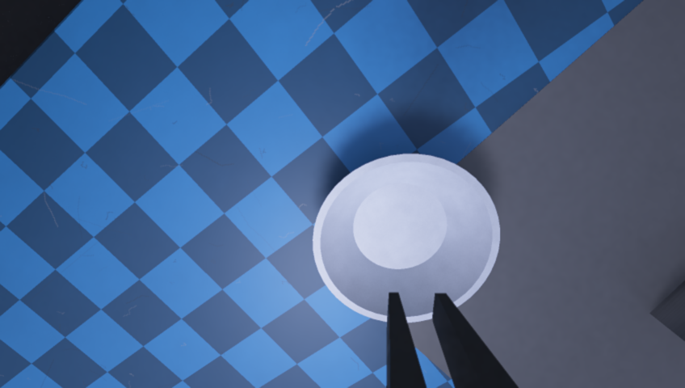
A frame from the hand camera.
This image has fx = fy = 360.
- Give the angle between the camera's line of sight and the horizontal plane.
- ~71 degrees
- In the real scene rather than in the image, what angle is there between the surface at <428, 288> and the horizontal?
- ~51 degrees
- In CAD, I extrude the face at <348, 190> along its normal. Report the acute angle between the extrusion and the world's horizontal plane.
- ~37 degrees
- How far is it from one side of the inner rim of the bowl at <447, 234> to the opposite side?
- ~103 mm
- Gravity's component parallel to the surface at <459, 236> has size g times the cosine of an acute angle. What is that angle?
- ~40 degrees
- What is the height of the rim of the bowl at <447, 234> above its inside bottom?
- ~26 mm
